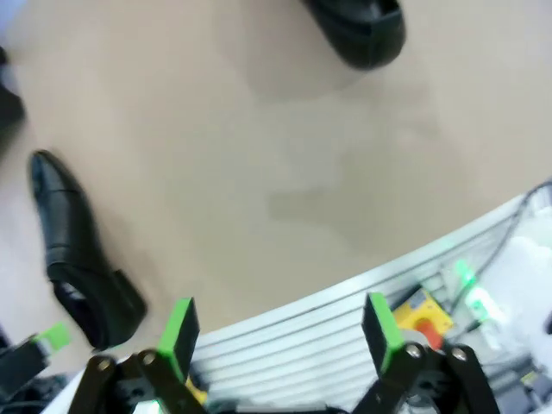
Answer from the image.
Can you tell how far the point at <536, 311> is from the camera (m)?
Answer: Its depth is about 0.283 metres.
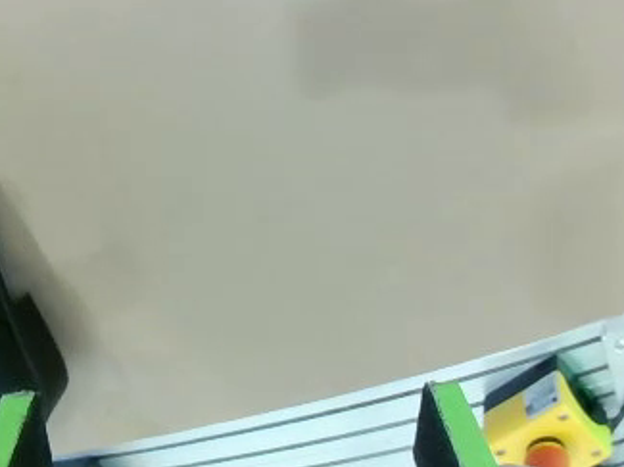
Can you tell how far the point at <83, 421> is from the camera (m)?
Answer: Its depth is about 0.444 metres.
